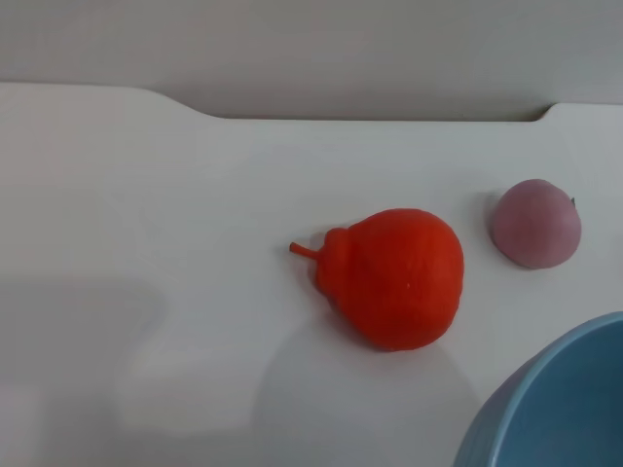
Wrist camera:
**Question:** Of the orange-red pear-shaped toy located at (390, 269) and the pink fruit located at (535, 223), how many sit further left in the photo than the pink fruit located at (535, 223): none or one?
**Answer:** one

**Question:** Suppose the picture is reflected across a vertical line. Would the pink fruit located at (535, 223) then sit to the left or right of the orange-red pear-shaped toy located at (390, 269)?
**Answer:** left

